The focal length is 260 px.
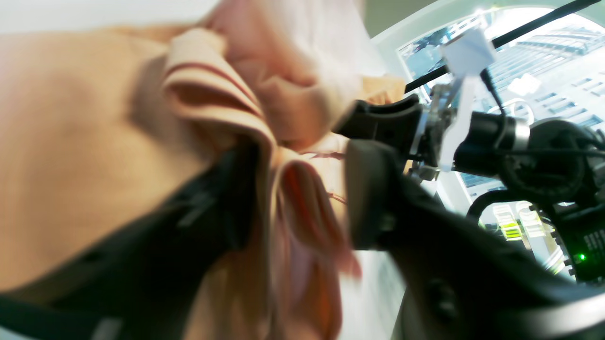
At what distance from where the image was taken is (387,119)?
229mm

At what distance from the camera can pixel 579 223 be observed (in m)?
0.214
